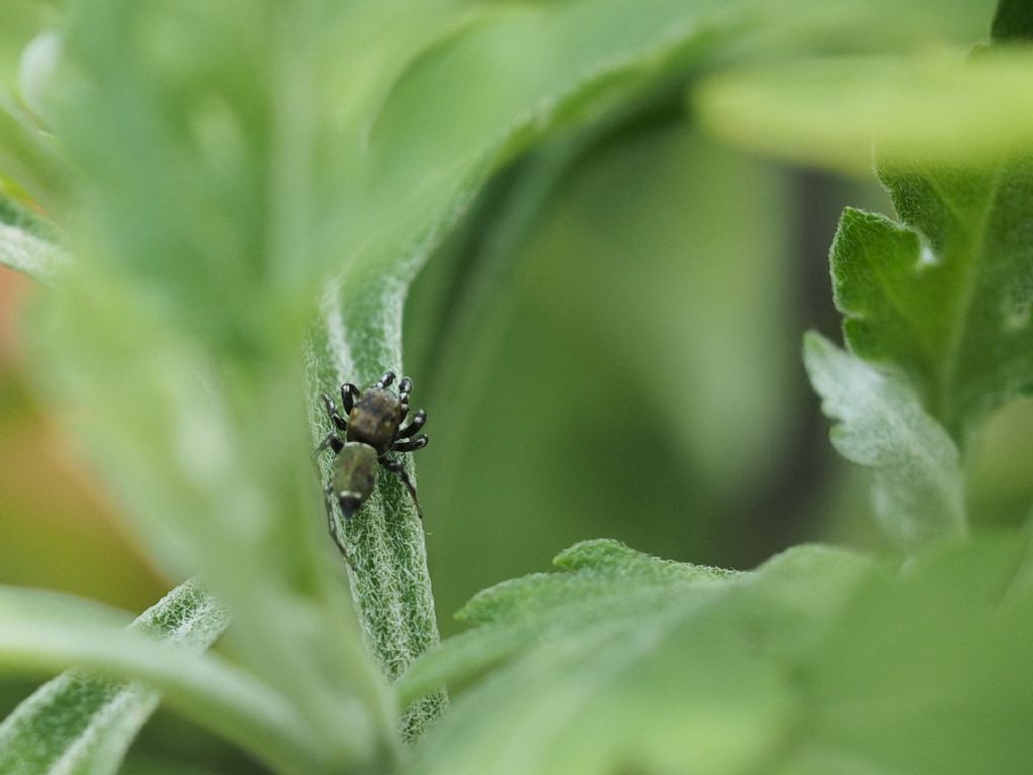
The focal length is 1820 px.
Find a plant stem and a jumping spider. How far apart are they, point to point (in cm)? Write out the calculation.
Plant stem: at (387, 508), depth ≈ 6.6 cm
Jumping spider: at (370, 441), depth ≈ 8.1 cm
Gap across the image ≈ 0.3 cm
Depth gap = 8.1 − 6.6 = 1.5 cm
Straight-line distance = √(gap across the image² + depth gap²) = √(0.3² + 1.5²) = 1.5 cm
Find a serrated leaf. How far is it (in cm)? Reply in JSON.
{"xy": [891, 443], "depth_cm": 6.1}
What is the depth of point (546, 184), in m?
0.091
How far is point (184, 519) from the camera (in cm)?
4.7
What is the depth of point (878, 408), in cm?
6.1
